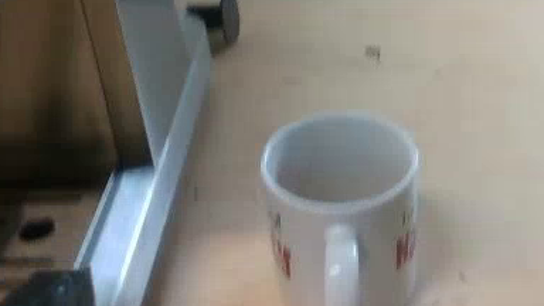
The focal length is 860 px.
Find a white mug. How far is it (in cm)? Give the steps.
Position in the image: (340, 217)
Edge pixels: (273, 246), (416, 233)
Size in the image = √((416 - 273)² + (246 - 233)²) = 144 px
Physical size ≈ 7.5 cm
Distance = focal length · physical size / size in the image = 860 · 7.5 / 144 = 44.8 cm
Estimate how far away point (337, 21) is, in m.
0.742
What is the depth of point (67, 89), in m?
0.488
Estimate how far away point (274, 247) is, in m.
0.460
